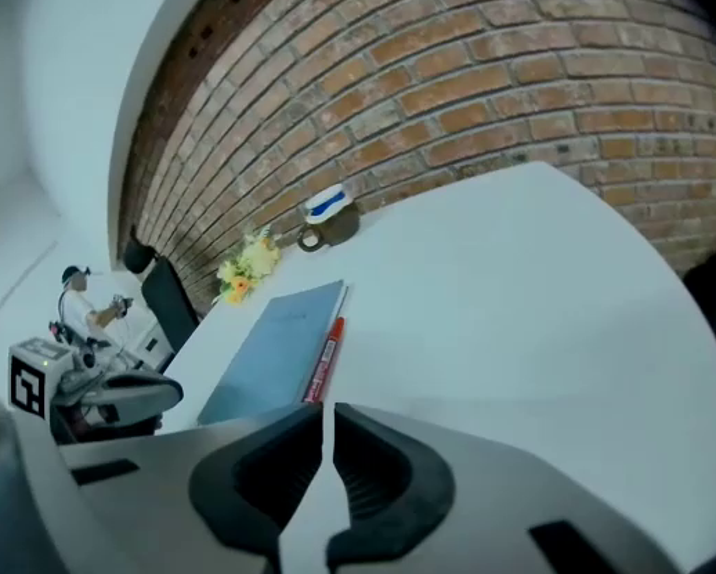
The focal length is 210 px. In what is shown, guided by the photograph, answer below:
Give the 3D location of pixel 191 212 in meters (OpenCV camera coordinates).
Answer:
(-0.701, -0.336, 0.716)

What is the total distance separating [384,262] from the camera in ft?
0.898

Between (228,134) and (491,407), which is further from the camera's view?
(228,134)

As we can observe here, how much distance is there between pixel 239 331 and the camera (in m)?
0.327

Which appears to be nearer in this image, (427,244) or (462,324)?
(462,324)

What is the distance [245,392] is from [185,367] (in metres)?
0.272

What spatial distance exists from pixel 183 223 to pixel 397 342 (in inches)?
43.27

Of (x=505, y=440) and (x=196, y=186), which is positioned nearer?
(x=505, y=440)

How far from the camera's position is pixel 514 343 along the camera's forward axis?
124 millimetres

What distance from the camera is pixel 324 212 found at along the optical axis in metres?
0.347

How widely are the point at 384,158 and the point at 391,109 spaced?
0.357 feet

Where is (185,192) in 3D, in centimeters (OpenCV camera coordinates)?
(-67.9, -39.6, 64.9)

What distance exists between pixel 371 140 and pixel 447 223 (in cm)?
30.6

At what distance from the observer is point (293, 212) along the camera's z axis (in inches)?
24.35

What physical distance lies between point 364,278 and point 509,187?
0.259 meters

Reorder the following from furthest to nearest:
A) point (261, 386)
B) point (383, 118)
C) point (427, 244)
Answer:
point (383, 118), point (427, 244), point (261, 386)

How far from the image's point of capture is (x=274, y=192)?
58.2 centimetres

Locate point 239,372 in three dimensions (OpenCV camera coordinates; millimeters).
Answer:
(-148, 108, 226)

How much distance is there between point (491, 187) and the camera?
293 mm

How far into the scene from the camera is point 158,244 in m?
0.962

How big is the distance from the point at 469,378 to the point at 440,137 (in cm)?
47.8

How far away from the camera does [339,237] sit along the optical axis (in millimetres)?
378

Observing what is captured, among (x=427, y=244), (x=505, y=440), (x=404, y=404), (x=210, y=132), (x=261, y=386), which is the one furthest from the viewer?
(x=210, y=132)
